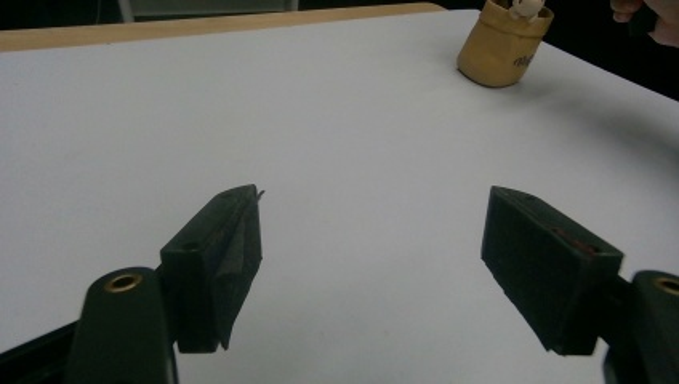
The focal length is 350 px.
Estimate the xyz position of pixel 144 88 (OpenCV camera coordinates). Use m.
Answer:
(-0.163, -0.087, 0.289)

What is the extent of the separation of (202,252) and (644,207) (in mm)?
359

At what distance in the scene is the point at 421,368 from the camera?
0.16 metres

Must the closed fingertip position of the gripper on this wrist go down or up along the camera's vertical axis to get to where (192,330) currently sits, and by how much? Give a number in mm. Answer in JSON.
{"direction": "down", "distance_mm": 20}

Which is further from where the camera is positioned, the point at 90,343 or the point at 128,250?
the point at 128,250

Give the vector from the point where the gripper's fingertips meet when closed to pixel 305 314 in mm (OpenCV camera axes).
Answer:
(-27, 53, 59)

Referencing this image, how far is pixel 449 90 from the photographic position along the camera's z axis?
0.39 m

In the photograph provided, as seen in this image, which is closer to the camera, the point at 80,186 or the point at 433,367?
the point at 433,367

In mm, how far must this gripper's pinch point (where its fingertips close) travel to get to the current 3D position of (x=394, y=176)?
153

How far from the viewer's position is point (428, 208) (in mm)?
243

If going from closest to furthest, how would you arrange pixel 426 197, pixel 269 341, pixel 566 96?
pixel 269 341 < pixel 426 197 < pixel 566 96

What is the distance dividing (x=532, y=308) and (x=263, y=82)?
1.001 feet

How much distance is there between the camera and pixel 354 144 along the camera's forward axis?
0.930ft

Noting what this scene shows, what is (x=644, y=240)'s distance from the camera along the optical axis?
10.15 inches

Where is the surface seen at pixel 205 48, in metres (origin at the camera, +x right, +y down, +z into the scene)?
(-0.139, -0.149, 0.358)

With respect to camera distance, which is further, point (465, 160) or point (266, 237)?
point (465, 160)

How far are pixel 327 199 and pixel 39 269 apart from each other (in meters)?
0.15

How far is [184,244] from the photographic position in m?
0.07

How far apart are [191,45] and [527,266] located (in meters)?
0.38

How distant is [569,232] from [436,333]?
0.12 m

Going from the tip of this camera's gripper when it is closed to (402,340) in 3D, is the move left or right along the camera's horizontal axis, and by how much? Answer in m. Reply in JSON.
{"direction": "right", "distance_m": 0.022}

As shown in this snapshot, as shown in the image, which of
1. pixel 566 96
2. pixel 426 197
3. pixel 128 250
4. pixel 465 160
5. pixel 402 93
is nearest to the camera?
pixel 128 250

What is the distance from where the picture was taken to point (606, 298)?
0.220 feet

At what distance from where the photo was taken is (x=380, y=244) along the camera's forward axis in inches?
8.40

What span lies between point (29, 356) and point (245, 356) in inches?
4.28

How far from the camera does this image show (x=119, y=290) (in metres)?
0.06

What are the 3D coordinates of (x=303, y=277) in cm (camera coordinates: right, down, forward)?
(-2.0, 4.6, 18.8)
